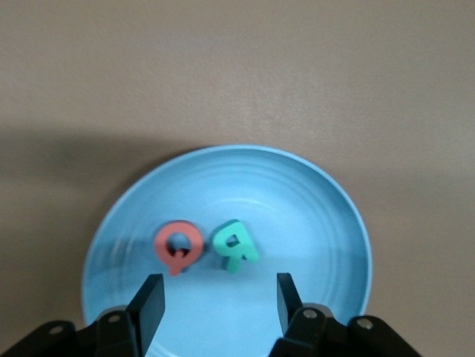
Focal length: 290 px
[INFO] gripper line to the glossy round blue plate at x=312, y=224, vertical (wrist cam): up: 2.0 cm
